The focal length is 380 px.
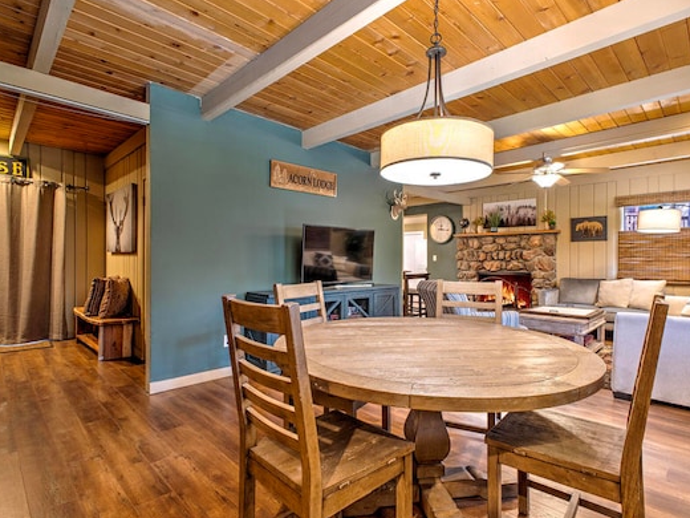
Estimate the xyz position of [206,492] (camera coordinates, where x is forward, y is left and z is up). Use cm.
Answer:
(185, 65, -111)

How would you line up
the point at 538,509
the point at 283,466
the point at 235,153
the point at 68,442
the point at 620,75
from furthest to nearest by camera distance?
1. the point at 235,153
2. the point at 620,75
3. the point at 68,442
4. the point at 538,509
5. the point at 283,466

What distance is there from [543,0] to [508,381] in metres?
2.08

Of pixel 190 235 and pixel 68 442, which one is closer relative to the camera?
pixel 68 442

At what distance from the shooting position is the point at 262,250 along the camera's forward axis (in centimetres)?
394

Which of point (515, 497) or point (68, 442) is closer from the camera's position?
point (515, 497)

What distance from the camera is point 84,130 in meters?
4.28

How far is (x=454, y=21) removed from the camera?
7.30 feet

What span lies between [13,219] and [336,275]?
394 centimetres

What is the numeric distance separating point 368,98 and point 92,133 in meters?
3.18

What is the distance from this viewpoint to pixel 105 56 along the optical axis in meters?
2.77

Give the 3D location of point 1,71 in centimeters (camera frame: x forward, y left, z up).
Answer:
(260, 225, 124)

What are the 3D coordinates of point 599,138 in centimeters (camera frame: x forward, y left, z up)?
(417, -291, 137)

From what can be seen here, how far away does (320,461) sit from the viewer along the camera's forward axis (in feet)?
3.82

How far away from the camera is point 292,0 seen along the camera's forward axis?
2.11 metres

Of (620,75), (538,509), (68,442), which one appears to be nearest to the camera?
(538,509)

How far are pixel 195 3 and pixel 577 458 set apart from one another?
2.80 meters

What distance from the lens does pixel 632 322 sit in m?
2.84

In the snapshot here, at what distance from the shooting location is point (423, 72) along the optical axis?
285cm

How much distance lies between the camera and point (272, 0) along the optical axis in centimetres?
212

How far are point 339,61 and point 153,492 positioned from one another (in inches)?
112

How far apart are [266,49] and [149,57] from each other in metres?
0.88
